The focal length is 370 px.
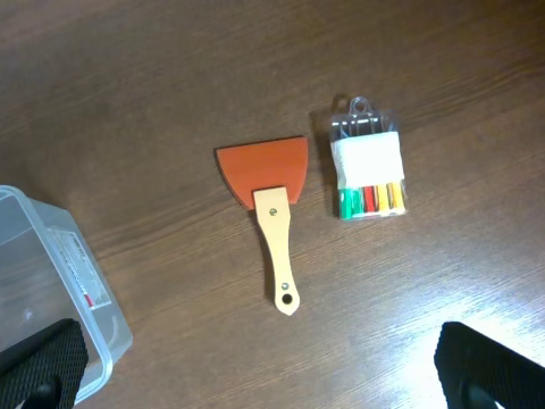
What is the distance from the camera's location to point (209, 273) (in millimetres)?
387

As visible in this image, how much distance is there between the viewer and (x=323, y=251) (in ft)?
1.294

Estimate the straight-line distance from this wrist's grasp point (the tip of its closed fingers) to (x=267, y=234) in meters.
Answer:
0.284

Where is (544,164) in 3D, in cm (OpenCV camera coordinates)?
(29.9, -4.4, 41.5)

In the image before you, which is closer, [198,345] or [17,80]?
[198,345]

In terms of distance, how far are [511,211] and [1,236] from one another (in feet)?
1.796

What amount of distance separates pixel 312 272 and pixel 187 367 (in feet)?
0.533

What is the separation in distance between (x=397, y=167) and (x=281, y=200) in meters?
0.123

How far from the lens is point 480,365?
0.256 ft

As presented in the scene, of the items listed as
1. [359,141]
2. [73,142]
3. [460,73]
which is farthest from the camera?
[460,73]

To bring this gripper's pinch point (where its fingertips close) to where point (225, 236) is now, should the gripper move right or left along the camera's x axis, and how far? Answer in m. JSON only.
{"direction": "left", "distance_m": 0.046}

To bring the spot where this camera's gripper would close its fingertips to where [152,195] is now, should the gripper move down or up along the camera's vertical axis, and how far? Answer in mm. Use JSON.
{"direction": "up", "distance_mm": 44}

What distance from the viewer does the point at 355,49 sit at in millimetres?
422

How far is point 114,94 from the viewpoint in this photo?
15.96 inches

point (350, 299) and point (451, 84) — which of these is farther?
point (451, 84)

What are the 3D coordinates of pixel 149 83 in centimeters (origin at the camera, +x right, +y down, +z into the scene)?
(-13.9, -13.6, 40.9)

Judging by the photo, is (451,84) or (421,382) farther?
(451,84)

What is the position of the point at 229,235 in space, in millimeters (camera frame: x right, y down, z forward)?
(-46, 33, 392)

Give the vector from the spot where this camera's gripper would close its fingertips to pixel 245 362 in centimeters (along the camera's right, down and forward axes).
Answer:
(-2.3, 12.9, 28.3)

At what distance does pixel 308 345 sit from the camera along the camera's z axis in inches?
15.07

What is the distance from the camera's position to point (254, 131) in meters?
0.406

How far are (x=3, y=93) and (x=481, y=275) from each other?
1.850 ft

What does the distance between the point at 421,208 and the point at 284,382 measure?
0.233 meters

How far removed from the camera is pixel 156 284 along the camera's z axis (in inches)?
15.09

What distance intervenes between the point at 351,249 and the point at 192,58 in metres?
0.276

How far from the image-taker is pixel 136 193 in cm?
39.3

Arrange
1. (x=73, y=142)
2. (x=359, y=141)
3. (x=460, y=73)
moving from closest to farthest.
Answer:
(x=359, y=141) < (x=73, y=142) < (x=460, y=73)
